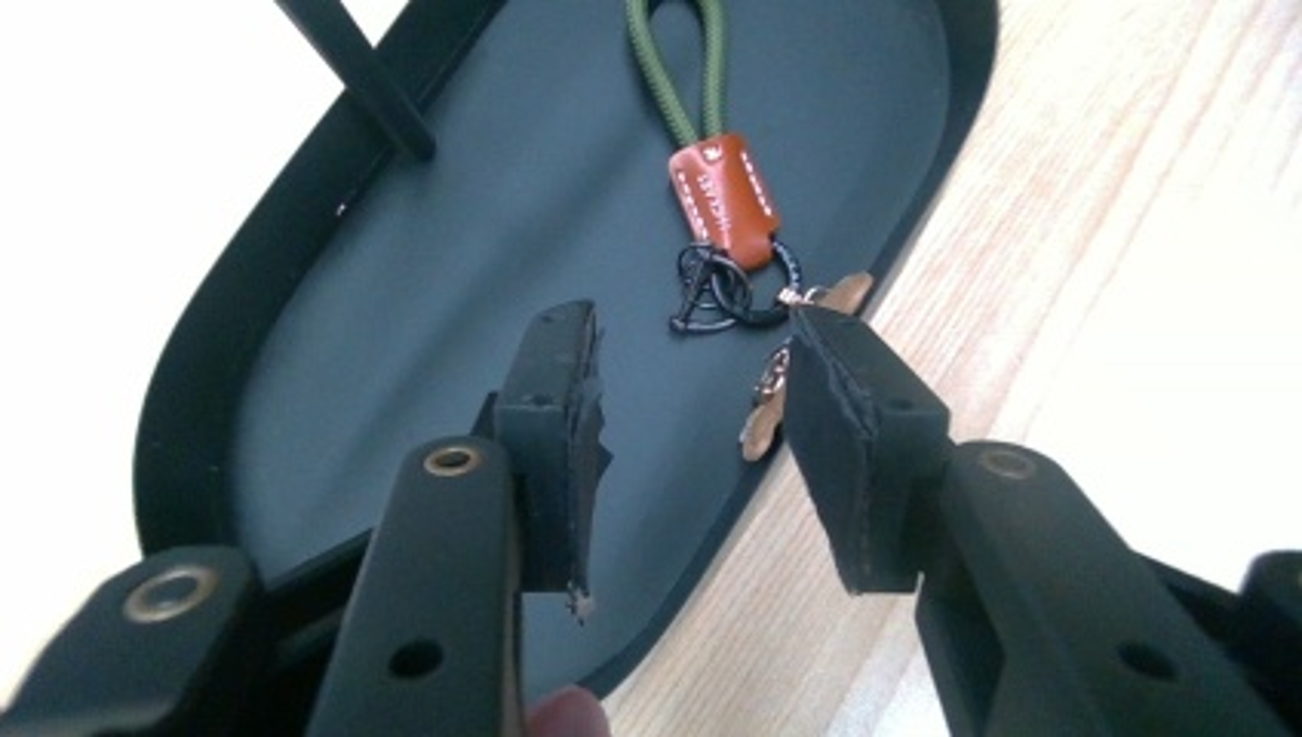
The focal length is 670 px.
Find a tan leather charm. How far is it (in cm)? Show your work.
Position in the image: (726, 201)
Edge pixels: (700, 141), (754, 268)
Span in the image = sqrt((754 - 700)**2 + (268 - 141)**2) = 138 px
Real span ~ 4.1 cm
Depth = focal length * real span / span in the image = 670 * 4.1 / 138 = 19.9 cm
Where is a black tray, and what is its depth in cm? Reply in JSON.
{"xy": [394, 262], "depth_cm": 20.9}
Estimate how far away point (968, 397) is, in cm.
19.6
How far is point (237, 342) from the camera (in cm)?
19.4
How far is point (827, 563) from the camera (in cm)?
19.2
